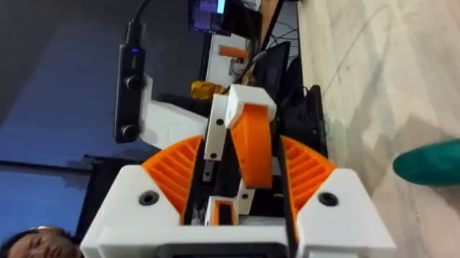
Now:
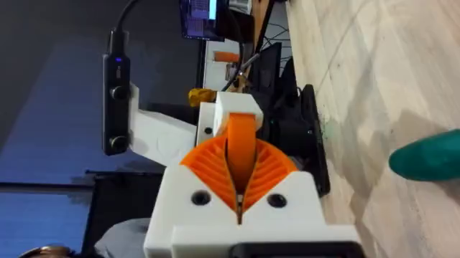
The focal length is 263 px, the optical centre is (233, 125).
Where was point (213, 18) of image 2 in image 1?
[221, 12]
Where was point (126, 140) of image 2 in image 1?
[137, 128]
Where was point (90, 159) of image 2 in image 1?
[88, 144]
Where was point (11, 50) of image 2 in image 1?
[16, 29]
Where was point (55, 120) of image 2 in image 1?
[56, 103]
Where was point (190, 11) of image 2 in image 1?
[198, 3]
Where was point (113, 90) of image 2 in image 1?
[127, 80]
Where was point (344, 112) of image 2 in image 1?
[350, 114]
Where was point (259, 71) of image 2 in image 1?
[265, 68]
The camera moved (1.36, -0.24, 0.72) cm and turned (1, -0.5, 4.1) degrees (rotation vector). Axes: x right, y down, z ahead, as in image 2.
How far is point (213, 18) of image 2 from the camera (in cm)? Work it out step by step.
Same point in image 1: (221, 12)
Lens distortion: small
With the camera's turn undone = (221, 12) rotated by (-1, 0.5, -4.1) degrees = (216, 19)
Parallax in x = 216 - 213 = 3 px, too small to triangulate
Depth by eye: about 139.6 cm
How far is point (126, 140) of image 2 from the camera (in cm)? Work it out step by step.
Same point in image 1: (137, 128)
Lens distortion: small
With the camera's turn undone = (137, 128) rotated by (-1, 0.5, -4.1) degrees = (140, 139)
Parallax in x = 140 - 126 = 14 px
Pixels from centre = 140 - 233 = -93 px
Depth = (focal length * move right - pixels from centre * move ahead) / parallax = (263 * 1.36 - (-93) * 0.72) / 14 = (357.68 - (-66.96)) / 14 = 424.64 / 14 = 30.3 cm
